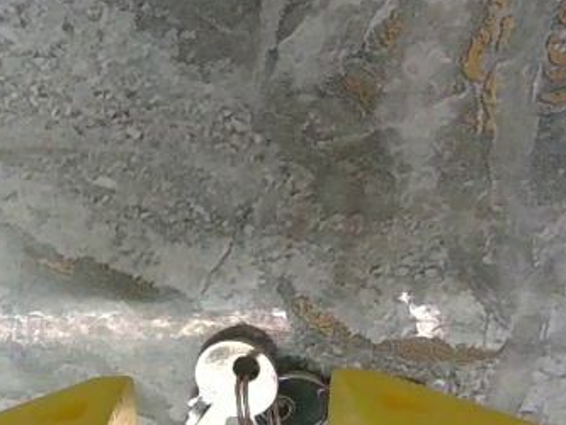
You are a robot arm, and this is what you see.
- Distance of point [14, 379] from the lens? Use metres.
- Maybe 0.114 m.
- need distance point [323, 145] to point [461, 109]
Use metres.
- Around 0.021 m.
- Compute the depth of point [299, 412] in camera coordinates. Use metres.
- Around 0.120 m.
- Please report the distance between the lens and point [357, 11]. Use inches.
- The depth is 3.7 in.
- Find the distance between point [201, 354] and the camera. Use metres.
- Maybe 0.114 m.
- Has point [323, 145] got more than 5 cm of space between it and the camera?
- Yep.
